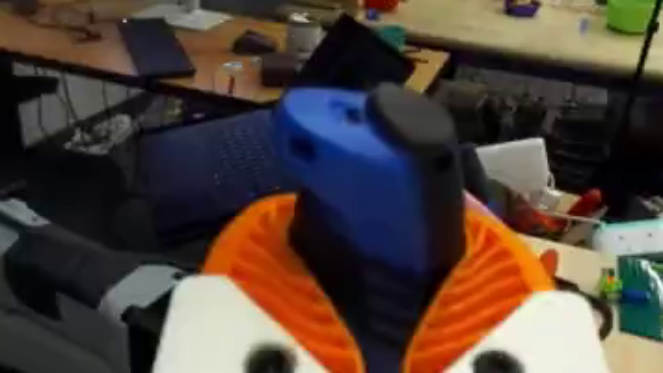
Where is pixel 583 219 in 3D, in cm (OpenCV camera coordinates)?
(41.3, 5.3, 110.5)

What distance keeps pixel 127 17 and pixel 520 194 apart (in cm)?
136.2

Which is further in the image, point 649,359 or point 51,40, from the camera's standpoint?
point 51,40

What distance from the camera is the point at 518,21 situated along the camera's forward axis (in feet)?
7.683

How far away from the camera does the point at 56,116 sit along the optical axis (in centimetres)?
273.2

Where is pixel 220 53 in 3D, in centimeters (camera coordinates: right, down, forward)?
(-28.8, -34.8, 180.5)

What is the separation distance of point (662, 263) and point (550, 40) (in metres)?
1.400

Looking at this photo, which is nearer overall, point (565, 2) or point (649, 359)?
point (649, 359)

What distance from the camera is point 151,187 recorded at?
103.6 centimetres

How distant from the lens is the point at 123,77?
1648 mm

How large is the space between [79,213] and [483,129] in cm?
161.7

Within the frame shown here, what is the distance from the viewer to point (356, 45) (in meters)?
1.133

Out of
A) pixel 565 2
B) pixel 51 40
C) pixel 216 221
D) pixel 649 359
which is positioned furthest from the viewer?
pixel 565 2

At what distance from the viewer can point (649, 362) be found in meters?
0.735

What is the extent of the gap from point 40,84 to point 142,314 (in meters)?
1.763

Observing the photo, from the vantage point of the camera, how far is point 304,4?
2.244m

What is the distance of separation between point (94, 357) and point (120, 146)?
246.2 cm

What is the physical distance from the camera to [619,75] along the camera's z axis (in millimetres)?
1997

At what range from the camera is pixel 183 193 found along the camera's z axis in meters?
1.028

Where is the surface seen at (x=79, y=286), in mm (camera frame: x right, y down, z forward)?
(-162, 64, 450)

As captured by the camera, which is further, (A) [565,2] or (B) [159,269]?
(A) [565,2]

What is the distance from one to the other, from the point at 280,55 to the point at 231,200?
0.812m

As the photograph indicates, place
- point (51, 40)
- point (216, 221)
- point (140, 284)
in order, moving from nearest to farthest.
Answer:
point (140, 284) → point (216, 221) → point (51, 40)
